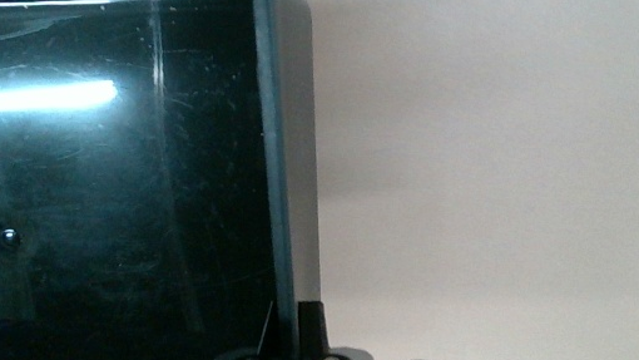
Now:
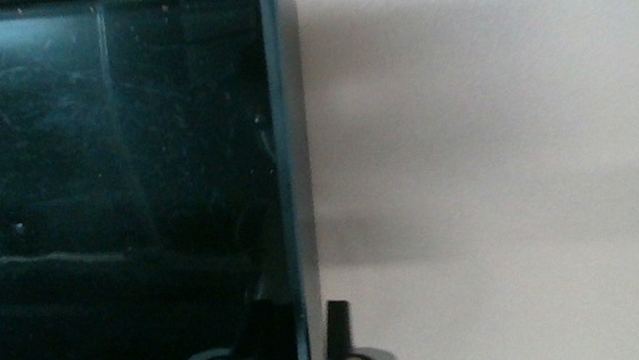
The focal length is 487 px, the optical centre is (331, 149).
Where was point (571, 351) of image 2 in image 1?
[581, 276]
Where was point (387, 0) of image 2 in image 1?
[458, 54]
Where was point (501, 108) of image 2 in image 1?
[530, 118]
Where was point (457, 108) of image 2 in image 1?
[502, 119]
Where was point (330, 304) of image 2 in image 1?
on the gripper
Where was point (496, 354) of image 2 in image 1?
[530, 280]
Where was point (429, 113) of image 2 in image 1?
[484, 123]
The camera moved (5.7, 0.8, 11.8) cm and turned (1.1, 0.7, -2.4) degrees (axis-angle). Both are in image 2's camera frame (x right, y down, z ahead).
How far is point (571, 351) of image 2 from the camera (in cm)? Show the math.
In image 1: (581, 276)
Lens distortion: small
Corrected for the turn = (581, 276) rotated by (-1.1, -0.7, 2.4) degrees = (569, 295)
Disparity in y = 295 - 351 = -56 px
Pixels from centre = 295 - 149 = 146 px
Depth = (focal length * move down - pixels from centre * move ahead) / disparity = (487 * 0.8 - 146 * 11.8) / (-56) = (389.6 - 1722.8) / (-56) = -1333.2 / (-56) = 23.8 cm
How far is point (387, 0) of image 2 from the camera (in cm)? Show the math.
In image 1: (458, 54)
Lens distortion: small
Corrected for the turn = (458, 54) rotated by (-1.1, -0.7, 2.4) degrees = (455, 69)
Disparity in y = 69 - 0 = 69 px
Pixels from centre = 69 - 149 = -80 px
Depth = (focal length * move down - pixels from centre * move ahead) / disparity = (487 * 0.8 - (-80) * 11.8) / 69 = (389.6 - (-944)) / 69 = 1333.6 / 69 = 19.3 cm
